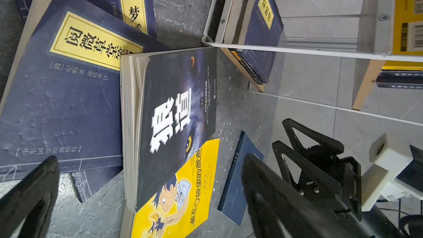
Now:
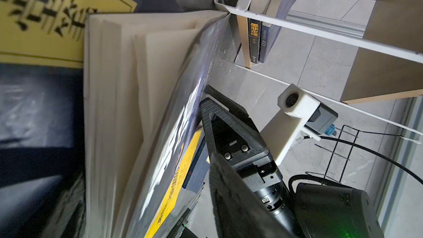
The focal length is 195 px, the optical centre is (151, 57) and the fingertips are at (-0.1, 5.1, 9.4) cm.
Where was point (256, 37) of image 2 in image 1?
[242, 61]
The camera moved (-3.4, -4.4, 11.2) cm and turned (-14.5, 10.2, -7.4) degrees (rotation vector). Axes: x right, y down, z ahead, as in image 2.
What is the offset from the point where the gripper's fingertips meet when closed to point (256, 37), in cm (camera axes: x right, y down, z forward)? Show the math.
In image 1: (242, 61)
Lens distortion: small
Corrected for the turn = (242, 61) rotated by (14.5, -10.2, 7.4) degrees = (206, 21)
Parallax in x = 206 - 256 = -50 px
Pixels from centre = 206 - 151 = 55 px
Depth = (focal length × move right - pixels from centre × move ahead) / parallax = (195 × (-3.4) - 55 × 11.2) / (-50) = (-663 - 616) / (-50) = -1279 / (-50) = 25.6 cm
Right of the camera ≈ 13.7 cm
Down from the camera ≈ -2.3 cm
From the fingertips = (right, down, depth) - fingertips = (13.7, -2.3, 25.6) - (-0.1, 5.1, 9.4) = (13.8, -7.4, 16.2) cm
Between the fingers? no
